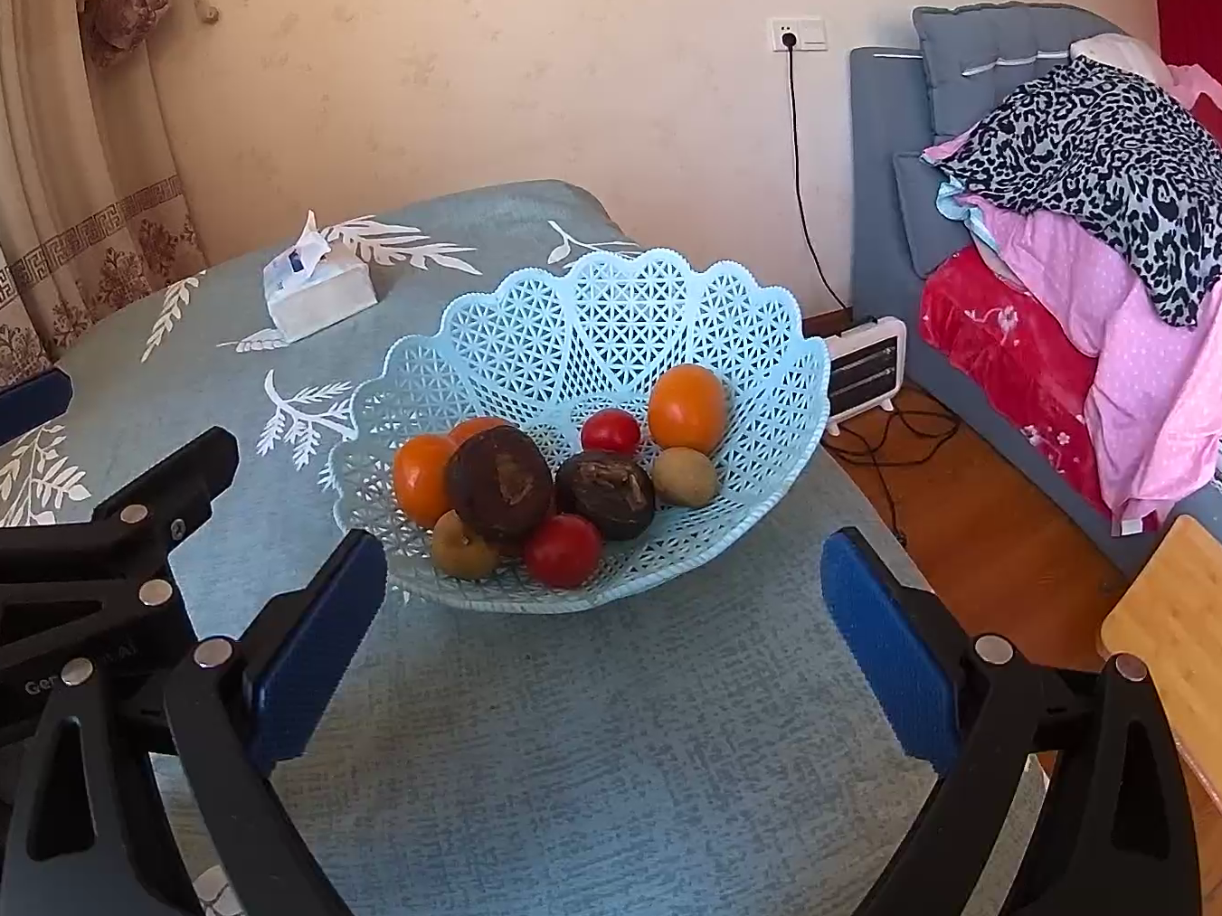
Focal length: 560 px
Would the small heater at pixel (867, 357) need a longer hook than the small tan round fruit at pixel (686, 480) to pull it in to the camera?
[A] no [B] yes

[B] yes

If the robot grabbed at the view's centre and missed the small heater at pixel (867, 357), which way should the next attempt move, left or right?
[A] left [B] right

[B] right

